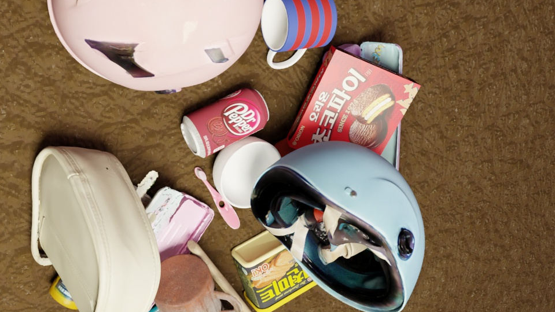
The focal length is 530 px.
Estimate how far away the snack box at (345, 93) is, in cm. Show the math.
Edge pixels: (341, 50), (296, 149)
Actual span ~ 16.1 cm
Span in the image = sqrt((341 - 296)**2 + (149 - 50)**2) = 109 px
Distance from the camera = focal length * actual span / span in the image = 530 * 16.1 / 109 = 78.3 cm
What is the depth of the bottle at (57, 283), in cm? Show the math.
Edge pixels: (145, 193), (67, 308)
Actual span ~ 19.4 cm
Span in the image = sqrt((145 - 67)**2 + (308 - 193)**2) = 139 px
Distance from the camera = focal length * actual span / span in the image = 530 * 19.4 / 139 = 74.0 cm
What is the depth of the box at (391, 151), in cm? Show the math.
Edge pixels: (349, 43), (399, 168)
Actual span ~ 20.8 cm
Span in the image = sqrt((399 - 349)**2 + (168 - 43)**2) = 135 px
Distance from the camera = focal length * actual span / span in the image = 530 * 20.8 / 135 = 81.7 cm
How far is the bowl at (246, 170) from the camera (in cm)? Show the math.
Edge pixels: (264, 140), (227, 201)
Actual span ~ 10.7 cm
Span in the image = sqrt((264 - 227)**2 + (201 - 140)**2) = 71 px
Distance from the camera = focal length * actual span / span in the image = 530 * 10.7 / 71 = 79.9 cm
